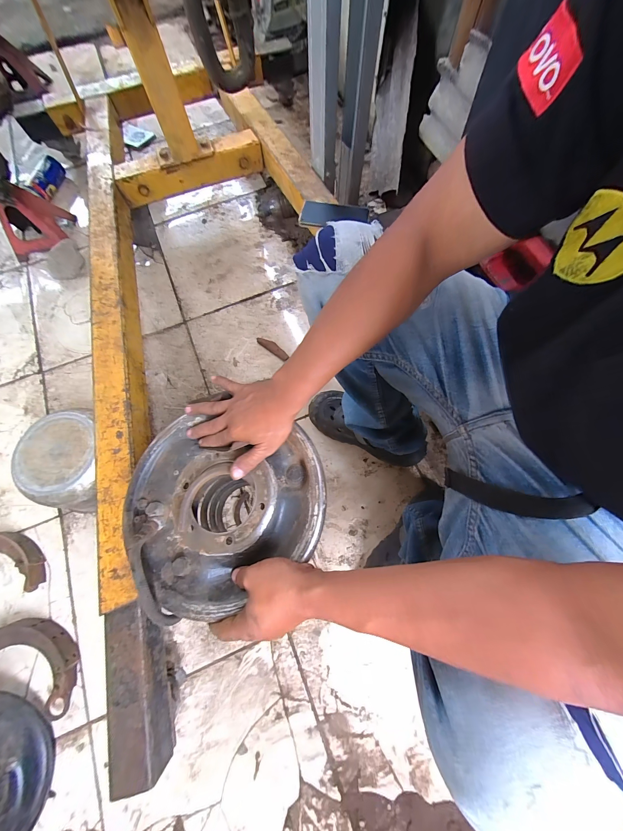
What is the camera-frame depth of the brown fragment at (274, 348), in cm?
78.6
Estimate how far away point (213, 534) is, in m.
0.344
